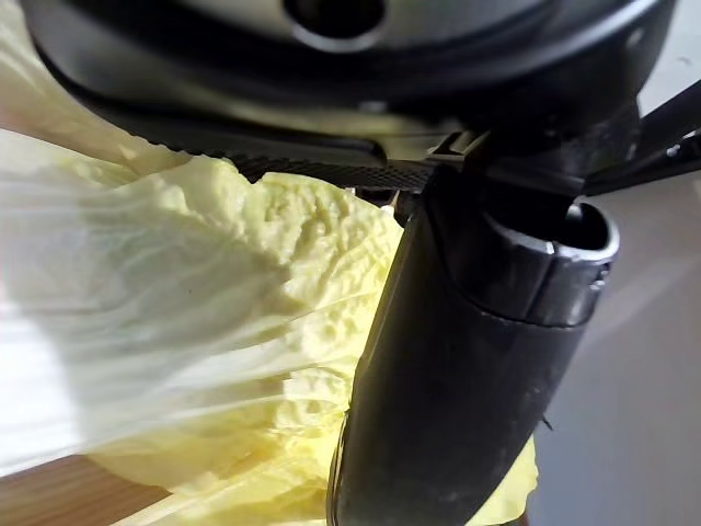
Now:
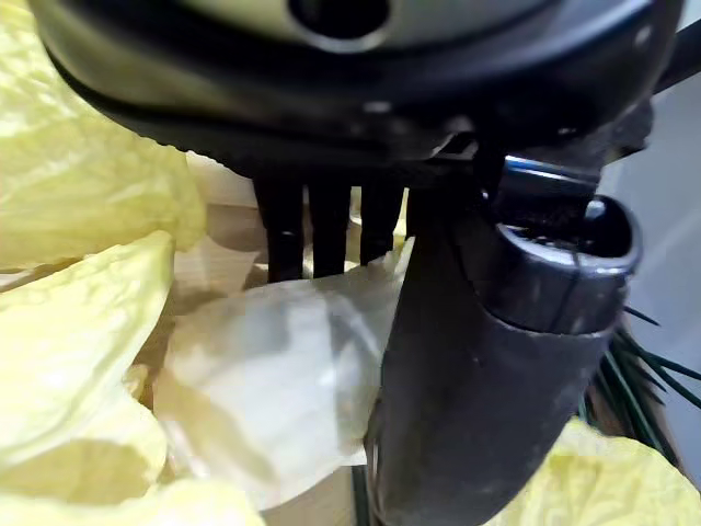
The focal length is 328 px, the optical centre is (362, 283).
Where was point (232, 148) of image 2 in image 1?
on the gripper
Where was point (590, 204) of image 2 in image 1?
on the gripper
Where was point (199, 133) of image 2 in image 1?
on the gripper
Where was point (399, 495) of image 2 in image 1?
on the gripper
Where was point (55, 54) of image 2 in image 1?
on the gripper
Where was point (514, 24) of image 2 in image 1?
on the gripper
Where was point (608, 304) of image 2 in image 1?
on the gripper
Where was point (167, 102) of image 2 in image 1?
on the gripper
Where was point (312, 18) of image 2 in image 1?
on the gripper
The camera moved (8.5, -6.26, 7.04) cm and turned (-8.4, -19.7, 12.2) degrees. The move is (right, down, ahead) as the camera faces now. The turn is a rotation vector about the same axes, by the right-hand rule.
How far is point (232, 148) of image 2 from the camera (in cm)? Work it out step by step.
Match in image 1: it moves with the camera, so can't triangulate
Estimated depth ~ 5.3 cm
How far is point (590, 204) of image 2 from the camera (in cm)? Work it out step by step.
Match in image 1: it moves with the camera, so can't triangulate
Estimated depth ~ 5.1 cm
